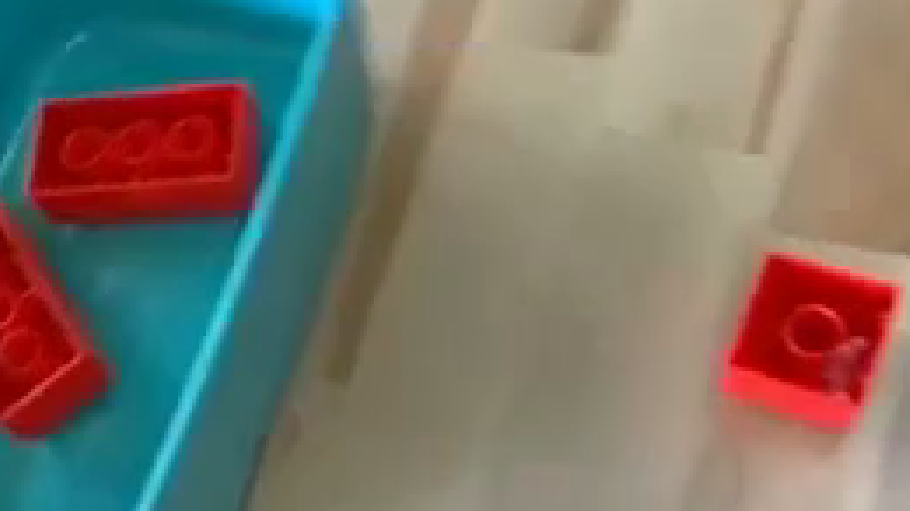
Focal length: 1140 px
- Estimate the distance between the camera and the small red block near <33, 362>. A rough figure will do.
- Close to 31 cm.
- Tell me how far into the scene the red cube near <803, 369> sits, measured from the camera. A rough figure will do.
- Roughly 26 cm from the viewpoint.
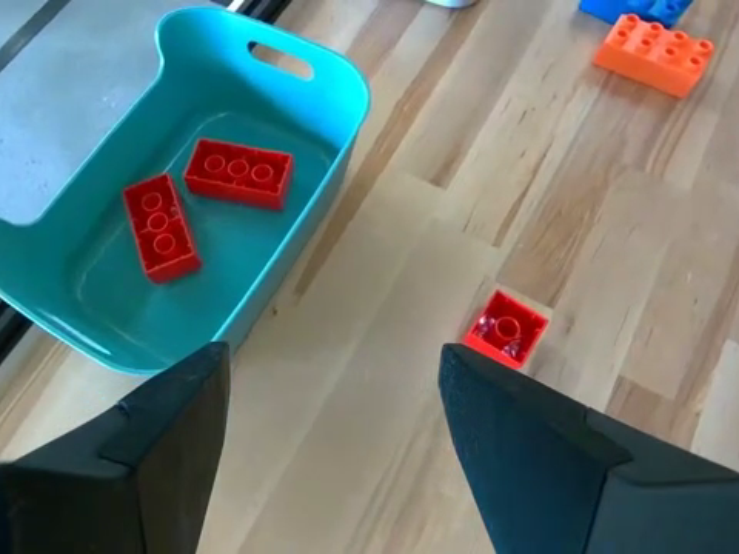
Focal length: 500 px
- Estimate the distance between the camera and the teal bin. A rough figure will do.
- Close to 30 cm.
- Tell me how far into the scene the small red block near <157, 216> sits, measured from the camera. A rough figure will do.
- Roughly 31 cm from the viewpoint.
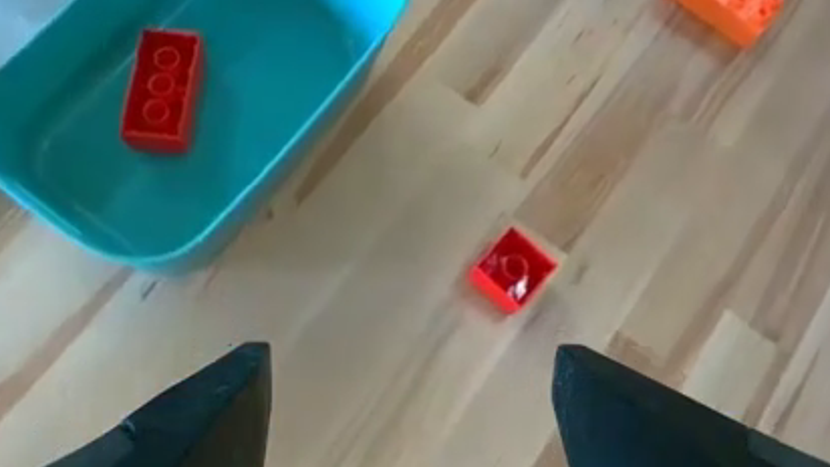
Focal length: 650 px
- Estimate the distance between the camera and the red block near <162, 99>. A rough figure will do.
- Close to 34 cm.
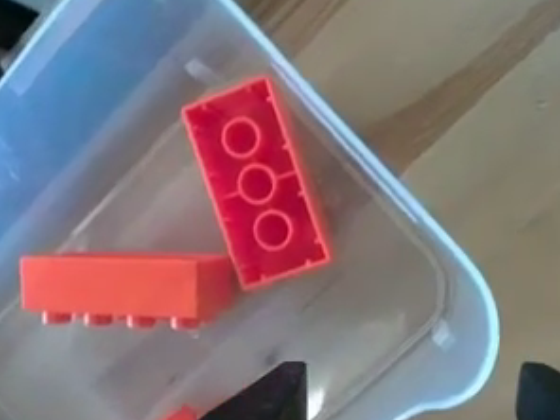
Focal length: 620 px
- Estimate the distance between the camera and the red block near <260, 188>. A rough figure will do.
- Close to 21 cm.
